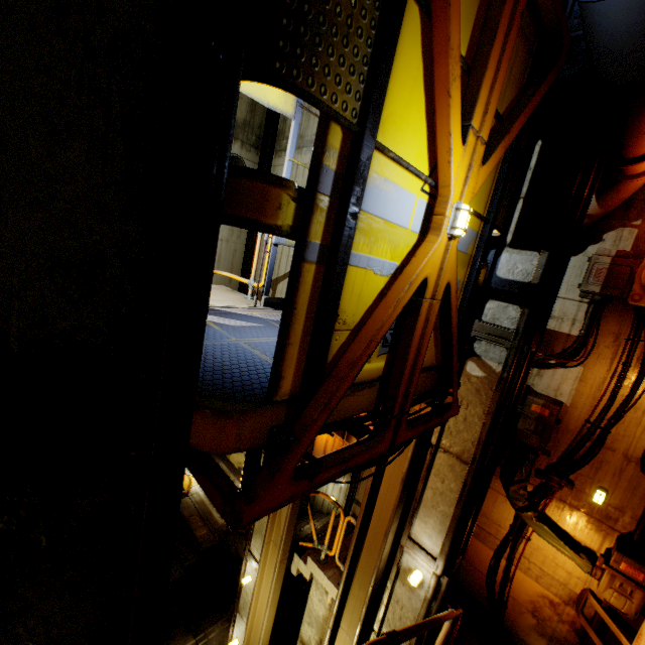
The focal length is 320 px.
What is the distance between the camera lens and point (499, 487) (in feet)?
19.3

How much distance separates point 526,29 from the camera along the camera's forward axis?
2.30 m

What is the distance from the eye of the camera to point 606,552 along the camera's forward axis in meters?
4.77

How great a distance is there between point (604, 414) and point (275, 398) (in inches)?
219

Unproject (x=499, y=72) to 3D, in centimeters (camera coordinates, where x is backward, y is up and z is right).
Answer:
(-190, 147, 104)

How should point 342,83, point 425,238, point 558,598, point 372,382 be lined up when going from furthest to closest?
1. point 558,598
2. point 372,382
3. point 425,238
4. point 342,83

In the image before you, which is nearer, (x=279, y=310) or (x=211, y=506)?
(x=279, y=310)

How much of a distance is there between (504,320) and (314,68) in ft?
10.5

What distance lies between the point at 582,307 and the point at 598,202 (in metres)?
1.60

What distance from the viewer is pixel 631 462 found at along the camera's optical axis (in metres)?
4.69

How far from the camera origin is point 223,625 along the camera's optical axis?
816cm

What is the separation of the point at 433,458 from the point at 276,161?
9.92m

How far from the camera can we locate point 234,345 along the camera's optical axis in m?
2.93

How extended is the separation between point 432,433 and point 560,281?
2.25 meters

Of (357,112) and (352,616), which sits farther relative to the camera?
(352,616)

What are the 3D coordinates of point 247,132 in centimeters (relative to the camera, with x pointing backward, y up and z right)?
(-1032, 608, -240)

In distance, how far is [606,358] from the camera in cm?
488

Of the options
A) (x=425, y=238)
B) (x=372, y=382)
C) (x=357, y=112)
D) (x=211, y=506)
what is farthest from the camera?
(x=211, y=506)

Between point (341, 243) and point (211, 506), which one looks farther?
point (211, 506)

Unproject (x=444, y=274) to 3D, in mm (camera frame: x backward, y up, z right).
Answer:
(-2156, 320, 819)

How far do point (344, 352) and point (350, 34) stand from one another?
4.59 feet

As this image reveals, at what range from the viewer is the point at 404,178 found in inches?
71.7

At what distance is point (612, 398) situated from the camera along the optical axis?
187 inches
